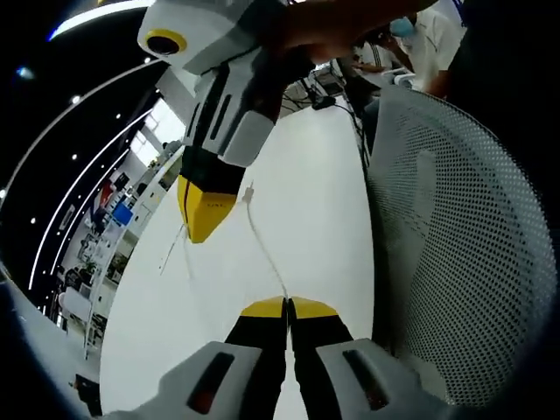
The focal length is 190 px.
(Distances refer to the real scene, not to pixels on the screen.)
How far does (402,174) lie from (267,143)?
54.2 centimetres

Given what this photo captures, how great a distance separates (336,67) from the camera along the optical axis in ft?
5.081

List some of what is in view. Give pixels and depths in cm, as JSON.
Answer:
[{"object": "white table", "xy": [306, 192], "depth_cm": 36.0}]

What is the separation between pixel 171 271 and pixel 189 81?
481.6 cm

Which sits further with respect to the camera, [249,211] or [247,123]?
[249,211]

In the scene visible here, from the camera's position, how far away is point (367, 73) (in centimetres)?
119.5

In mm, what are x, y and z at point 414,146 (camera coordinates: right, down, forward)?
(144, -71, 160)

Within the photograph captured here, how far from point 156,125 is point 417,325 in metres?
6.917

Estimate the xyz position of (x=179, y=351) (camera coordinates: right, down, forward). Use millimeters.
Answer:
(-212, 285, 244)

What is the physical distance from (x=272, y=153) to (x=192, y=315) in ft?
1.636

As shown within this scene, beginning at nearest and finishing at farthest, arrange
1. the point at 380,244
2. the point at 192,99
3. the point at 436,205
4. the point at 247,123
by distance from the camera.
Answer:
1. the point at 247,123
2. the point at 436,205
3. the point at 380,244
4. the point at 192,99

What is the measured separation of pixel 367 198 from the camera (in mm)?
276

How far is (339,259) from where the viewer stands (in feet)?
0.781

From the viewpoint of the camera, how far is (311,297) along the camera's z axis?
22.2cm

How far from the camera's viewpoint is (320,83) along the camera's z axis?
66.76 inches

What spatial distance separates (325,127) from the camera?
507 mm

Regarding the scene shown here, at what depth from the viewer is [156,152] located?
16.605 feet

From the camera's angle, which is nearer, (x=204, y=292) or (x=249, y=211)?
(x=204, y=292)
